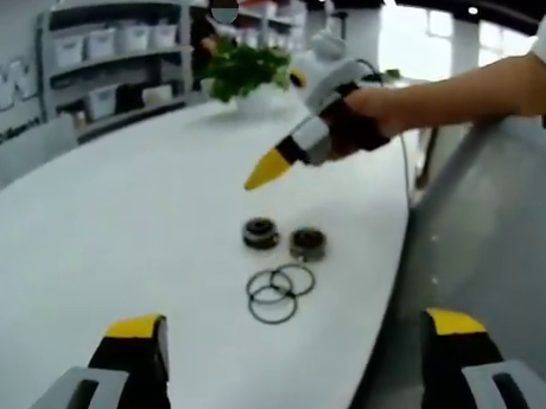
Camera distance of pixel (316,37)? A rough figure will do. 0.23 meters
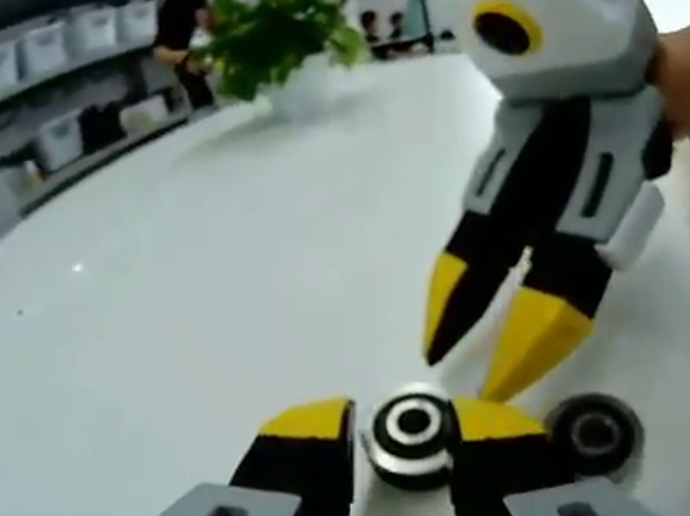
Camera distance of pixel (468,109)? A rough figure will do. 0.57 meters
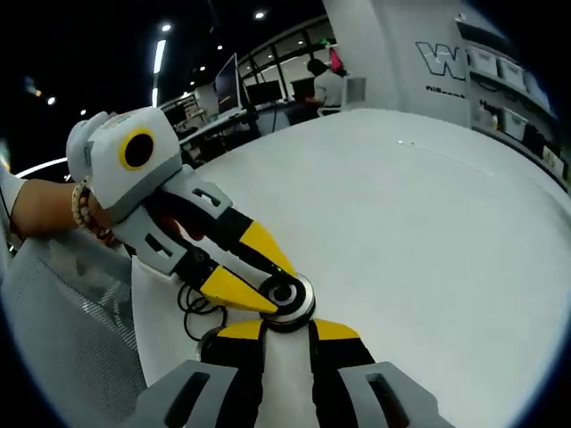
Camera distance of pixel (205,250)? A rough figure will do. 0.21 meters
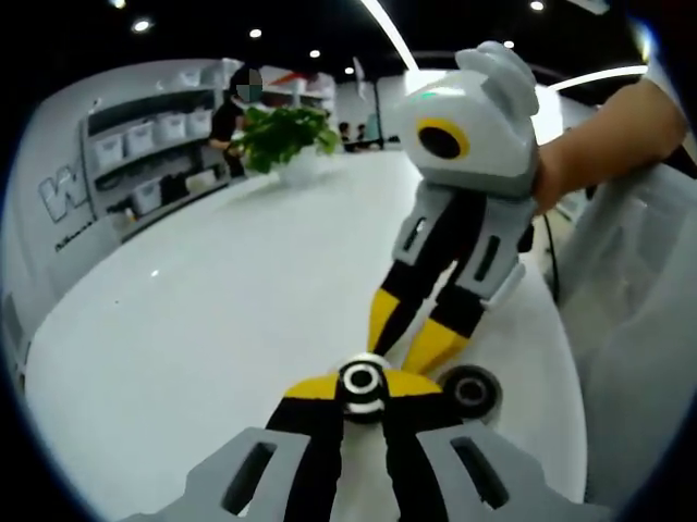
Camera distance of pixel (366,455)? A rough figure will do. 0.10 meters
